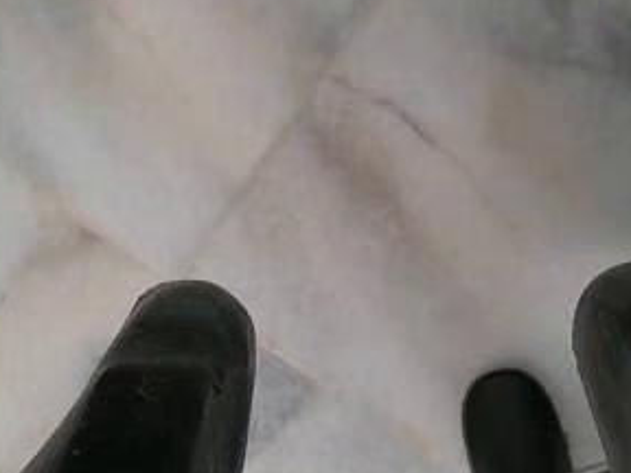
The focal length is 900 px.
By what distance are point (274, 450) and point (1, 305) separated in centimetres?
24.3

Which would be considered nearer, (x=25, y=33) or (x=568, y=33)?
(x=568, y=33)

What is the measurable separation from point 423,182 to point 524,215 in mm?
77

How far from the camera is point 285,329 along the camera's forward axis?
26.21 inches

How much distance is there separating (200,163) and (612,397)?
61.2 centimetres

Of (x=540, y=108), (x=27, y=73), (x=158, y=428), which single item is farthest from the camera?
(x=27, y=73)

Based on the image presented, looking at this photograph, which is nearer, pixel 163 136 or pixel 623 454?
pixel 623 454

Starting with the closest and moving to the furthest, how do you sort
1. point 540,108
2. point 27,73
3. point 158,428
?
point 158,428
point 540,108
point 27,73

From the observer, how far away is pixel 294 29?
684 millimetres

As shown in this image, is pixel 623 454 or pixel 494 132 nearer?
pixel 623 454

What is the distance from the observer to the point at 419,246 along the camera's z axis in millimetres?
654

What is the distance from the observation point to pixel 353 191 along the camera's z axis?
665 mm

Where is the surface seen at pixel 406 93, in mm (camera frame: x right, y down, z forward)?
(69, -106, 665)

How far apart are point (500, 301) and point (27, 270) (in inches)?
14.34

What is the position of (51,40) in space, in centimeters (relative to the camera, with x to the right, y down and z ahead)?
(-20.5, -15.3, 71.7)

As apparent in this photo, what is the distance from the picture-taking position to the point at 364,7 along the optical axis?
67.6 cm

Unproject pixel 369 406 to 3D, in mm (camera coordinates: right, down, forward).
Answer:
(40, 125, 650)

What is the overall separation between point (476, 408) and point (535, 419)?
4.3 cm

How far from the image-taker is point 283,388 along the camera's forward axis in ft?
2.174

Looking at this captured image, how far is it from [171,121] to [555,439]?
1.206ft

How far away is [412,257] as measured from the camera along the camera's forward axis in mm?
654

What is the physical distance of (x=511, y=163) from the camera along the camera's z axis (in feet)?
2.126

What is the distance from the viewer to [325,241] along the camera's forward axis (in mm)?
666
